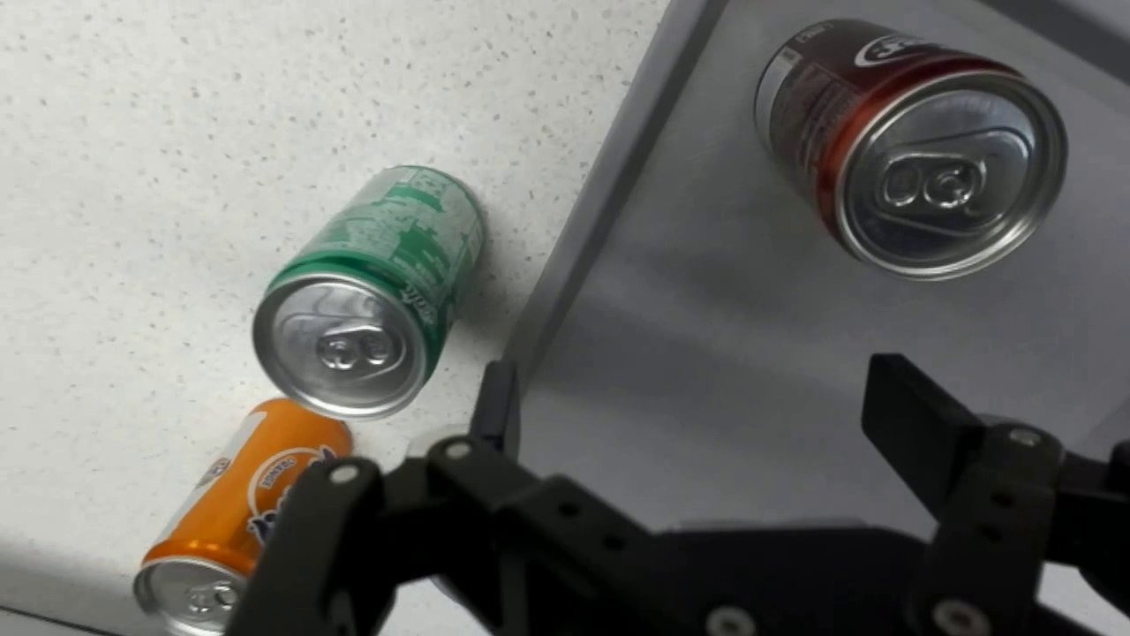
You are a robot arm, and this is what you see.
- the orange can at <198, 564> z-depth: 25.3 centimetres
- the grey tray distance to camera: 30.5 centimetres
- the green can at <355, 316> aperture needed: 5.1 centimetres
